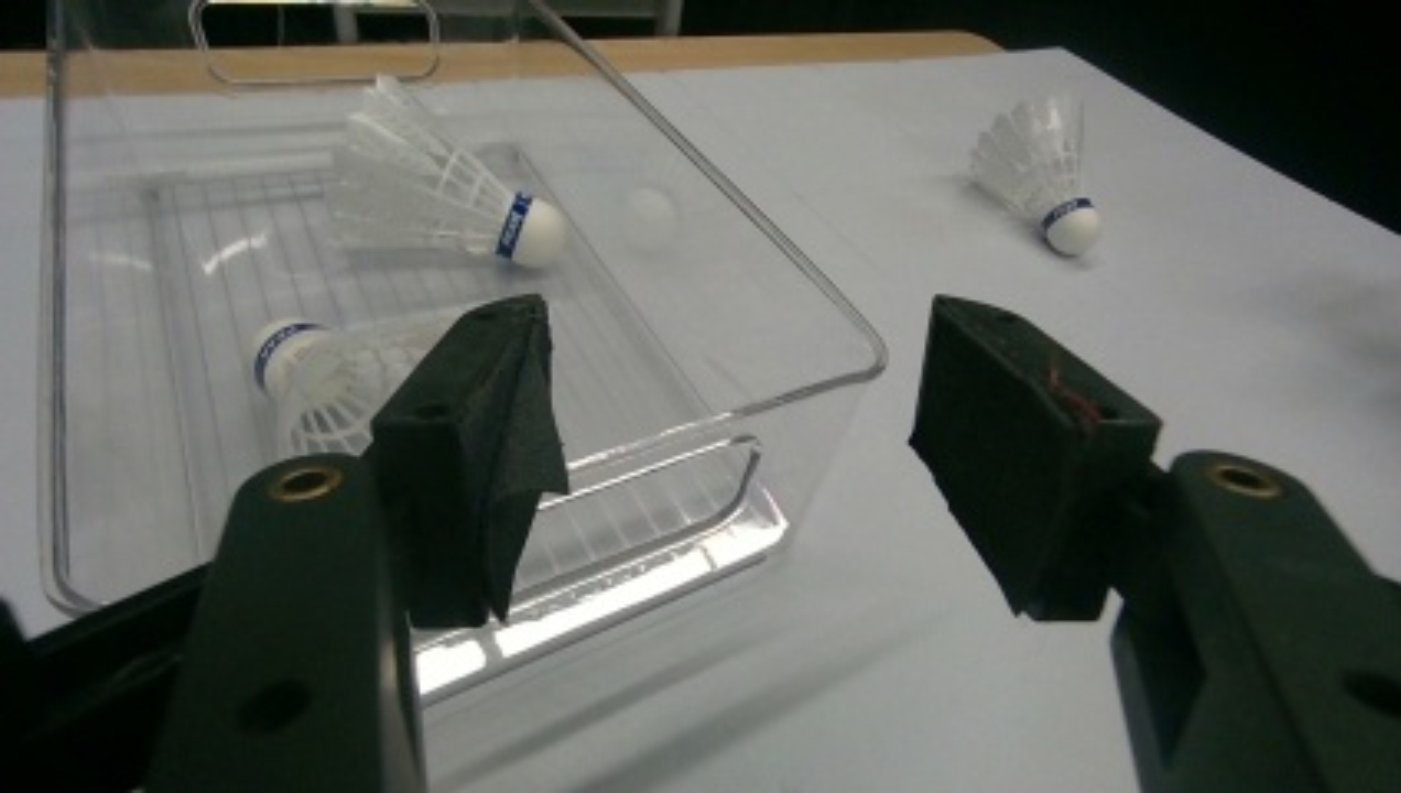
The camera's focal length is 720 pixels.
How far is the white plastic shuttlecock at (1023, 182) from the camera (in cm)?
36.4
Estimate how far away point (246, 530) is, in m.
0.067
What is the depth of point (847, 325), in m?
0.178
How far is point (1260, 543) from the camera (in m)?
0.065
